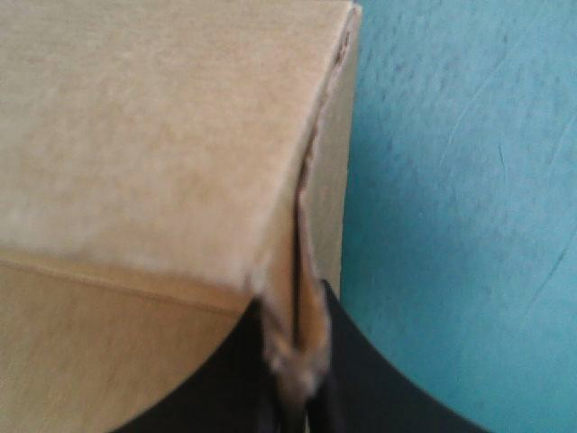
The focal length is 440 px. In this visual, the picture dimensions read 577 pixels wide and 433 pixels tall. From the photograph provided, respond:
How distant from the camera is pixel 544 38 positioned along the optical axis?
0.210 meters

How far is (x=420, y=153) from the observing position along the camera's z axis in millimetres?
226

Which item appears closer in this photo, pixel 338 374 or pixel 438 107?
pixel 338 374

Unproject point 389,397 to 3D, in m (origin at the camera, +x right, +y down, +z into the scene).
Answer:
(0.016, 0.031, 0.069)

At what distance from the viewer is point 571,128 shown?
20.9 cm

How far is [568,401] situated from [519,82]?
154 millimetres

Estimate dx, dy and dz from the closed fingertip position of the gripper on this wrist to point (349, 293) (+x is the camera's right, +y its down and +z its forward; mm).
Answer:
(31, 20, 116)

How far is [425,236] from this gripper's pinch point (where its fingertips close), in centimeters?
12.6

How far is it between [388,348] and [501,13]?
0.174 metres

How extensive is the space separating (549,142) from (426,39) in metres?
0.076

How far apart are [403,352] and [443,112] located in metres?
0.124

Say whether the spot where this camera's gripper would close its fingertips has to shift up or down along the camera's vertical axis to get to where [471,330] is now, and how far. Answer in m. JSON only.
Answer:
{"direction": "down", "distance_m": 0.035}

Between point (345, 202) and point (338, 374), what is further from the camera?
point (345, 202)

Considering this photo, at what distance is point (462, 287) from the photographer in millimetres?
224

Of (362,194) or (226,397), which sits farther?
(362,194)

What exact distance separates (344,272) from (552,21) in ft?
0.513

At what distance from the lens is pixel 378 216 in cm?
23.2

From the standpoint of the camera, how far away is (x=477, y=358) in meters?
0.223

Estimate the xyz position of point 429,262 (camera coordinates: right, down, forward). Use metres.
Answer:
(0.072, 0.034, 0.227)

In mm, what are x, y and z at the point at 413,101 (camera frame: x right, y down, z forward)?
(63, -48, 226)

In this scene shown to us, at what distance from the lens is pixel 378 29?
0.748 ft

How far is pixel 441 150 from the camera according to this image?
0.734ft

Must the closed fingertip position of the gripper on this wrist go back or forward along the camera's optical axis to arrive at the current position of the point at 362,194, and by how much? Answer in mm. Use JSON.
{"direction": "forward", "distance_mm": 111}

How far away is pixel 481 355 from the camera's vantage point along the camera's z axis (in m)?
0.222
